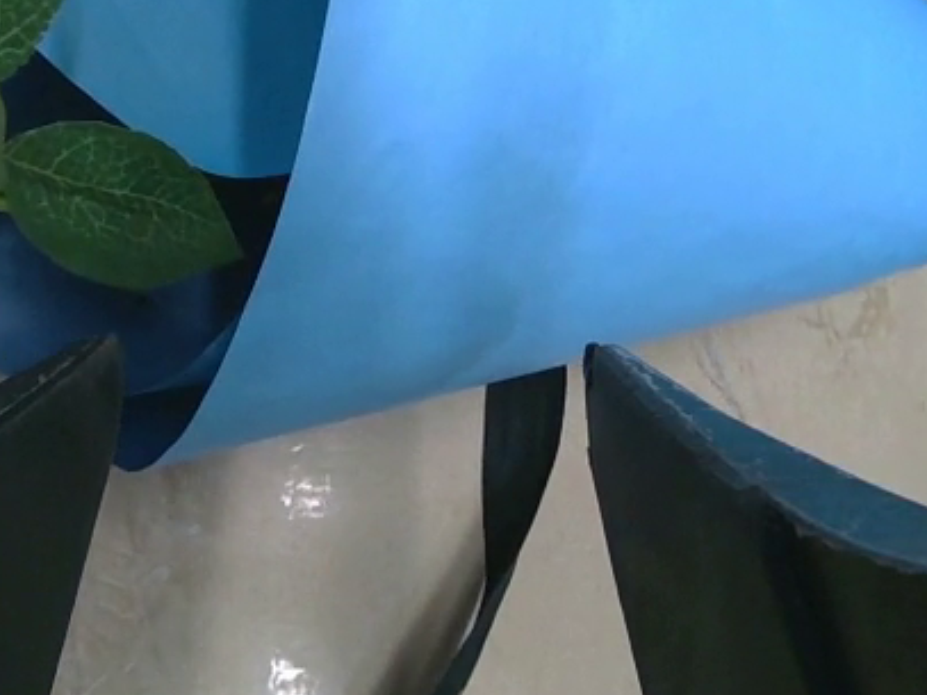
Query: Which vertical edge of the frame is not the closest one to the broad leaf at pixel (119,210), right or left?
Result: Right.
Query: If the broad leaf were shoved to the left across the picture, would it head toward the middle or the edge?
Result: The edge.
